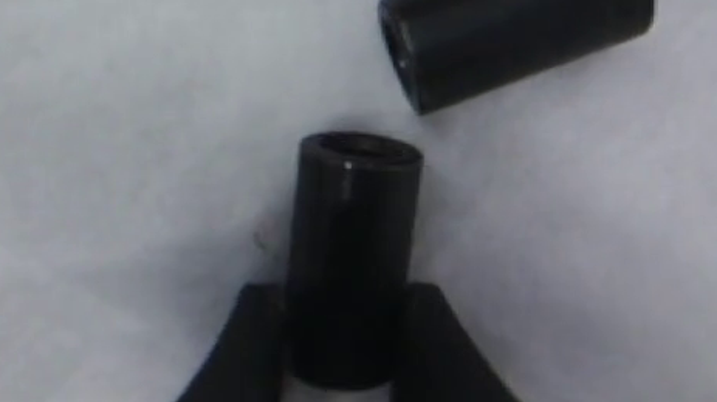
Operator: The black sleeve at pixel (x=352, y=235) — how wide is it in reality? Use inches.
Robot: About 0.7 inches.
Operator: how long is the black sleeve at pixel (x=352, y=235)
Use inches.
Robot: About 1.4 inches.
